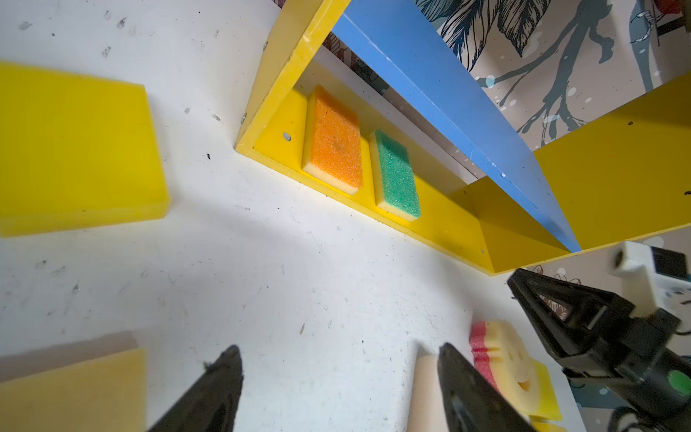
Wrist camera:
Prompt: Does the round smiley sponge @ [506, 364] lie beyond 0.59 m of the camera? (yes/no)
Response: no

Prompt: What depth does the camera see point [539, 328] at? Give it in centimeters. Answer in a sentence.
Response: Looking through the camera, point [539, 328] is about 27.4 cm away.

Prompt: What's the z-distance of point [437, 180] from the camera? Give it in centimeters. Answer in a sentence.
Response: The depth of point [437, 180] is 49.5 cm.

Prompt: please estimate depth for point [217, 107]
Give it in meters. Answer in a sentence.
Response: From where the picture was taken, point [217, 107] is about 0.235 m away.

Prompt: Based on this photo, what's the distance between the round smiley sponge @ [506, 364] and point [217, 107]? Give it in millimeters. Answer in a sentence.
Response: In the real scene, the round smiley sponge @ [506, 364] and point [217, 107] are separated by 445 mm, point to point.

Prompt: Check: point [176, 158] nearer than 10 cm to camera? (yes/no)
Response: no

